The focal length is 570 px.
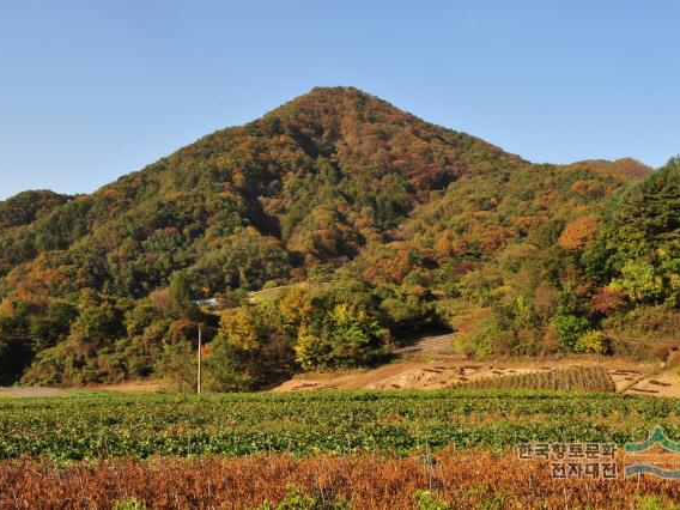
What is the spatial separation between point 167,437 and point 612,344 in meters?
35.1

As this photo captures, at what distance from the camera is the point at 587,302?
45.7 meters

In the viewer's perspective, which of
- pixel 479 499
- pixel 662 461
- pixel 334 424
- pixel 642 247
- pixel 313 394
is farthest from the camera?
pixel 642 247

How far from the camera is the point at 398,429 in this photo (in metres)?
20.2

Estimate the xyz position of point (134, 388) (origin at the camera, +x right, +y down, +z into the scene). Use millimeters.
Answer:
(-19358, 12592, 54072)

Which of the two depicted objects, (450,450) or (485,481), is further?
(450,450)

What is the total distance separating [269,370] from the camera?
5235 centimetres

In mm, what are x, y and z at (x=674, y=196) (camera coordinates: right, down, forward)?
(27351, -4739, 47086)

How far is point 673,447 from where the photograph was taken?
52.4 ft

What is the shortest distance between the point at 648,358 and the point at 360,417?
86.4ft

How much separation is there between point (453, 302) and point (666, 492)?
182 ft

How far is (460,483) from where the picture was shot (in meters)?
11.2

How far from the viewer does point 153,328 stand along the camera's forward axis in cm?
6010

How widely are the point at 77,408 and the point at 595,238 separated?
137 ft

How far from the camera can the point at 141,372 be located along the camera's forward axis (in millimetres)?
57695

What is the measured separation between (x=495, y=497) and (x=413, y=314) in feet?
159

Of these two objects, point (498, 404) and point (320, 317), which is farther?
point (320, 317)

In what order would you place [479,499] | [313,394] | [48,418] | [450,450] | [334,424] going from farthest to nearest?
[313,394] → [48,418] → [334,424] → [450,450] → [479,499]

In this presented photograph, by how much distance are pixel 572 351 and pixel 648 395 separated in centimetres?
1201

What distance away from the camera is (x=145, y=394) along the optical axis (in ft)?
146

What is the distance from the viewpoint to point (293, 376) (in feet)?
170

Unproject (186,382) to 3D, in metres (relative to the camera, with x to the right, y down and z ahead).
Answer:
(-13.47, 11.17, 50.22)
